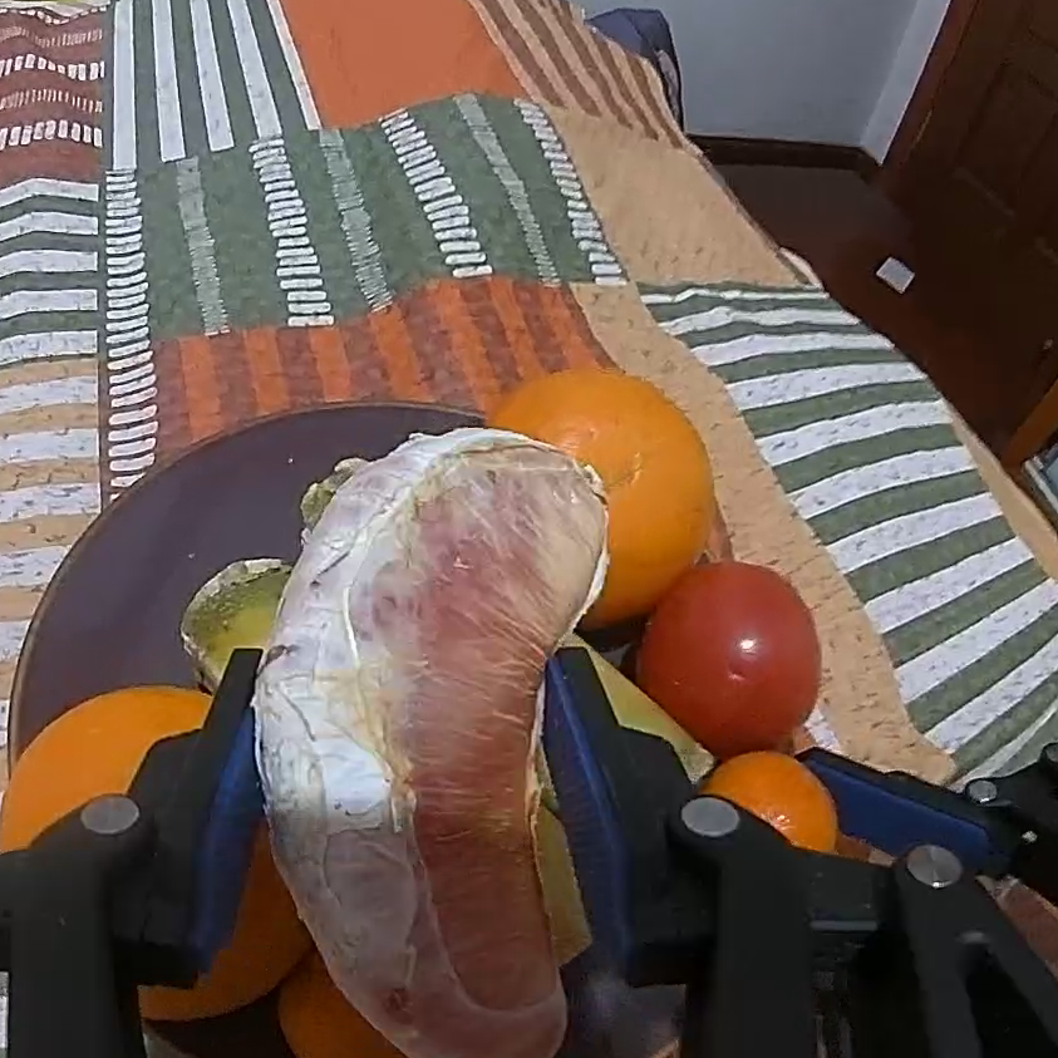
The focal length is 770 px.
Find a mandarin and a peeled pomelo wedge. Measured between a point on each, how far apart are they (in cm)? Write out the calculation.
Mandarin: pixel (611, 421), depth: about 18.0 cm
Peeled pomelo wedge: pixel (437, 585), depth: about 11.1 cm
Gap across the image: about 5.2 cm
Depth gap = 18.0 - 11.1 = 6.9 cm
Straight-line distance = sqrt(gap across the image^2 + depth gap^2) = sqrt(5.2^2 + 6.9^2) = 8.6 cm
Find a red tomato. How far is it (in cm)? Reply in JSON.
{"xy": [729, 659], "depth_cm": 15.8}
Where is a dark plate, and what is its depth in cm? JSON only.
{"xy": [227, 500], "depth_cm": 20.0}
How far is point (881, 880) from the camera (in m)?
0.065
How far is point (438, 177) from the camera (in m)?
0.311
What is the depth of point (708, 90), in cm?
147.5
